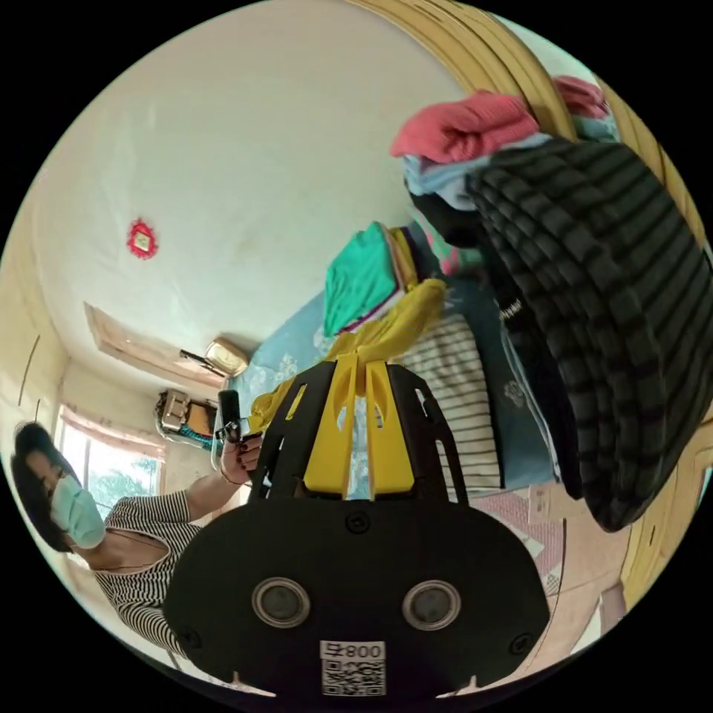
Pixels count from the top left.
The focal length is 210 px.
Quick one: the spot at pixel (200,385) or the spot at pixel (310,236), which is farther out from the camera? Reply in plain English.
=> Of the two, the spot at pixel (310,236) and the spot at pixel (200,385), the farther is the spot at pixel (200,385).
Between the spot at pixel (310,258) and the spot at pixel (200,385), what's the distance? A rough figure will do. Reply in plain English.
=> The distance from the spot at pixel (310,258) to the spot at pixel (200,385) is 300cm.
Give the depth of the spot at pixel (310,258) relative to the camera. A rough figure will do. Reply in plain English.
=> From the viewpoint of this photo, the spot at pixel (310,258) is 112cm away.
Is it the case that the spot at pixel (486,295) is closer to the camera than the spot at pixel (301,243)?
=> Yes.
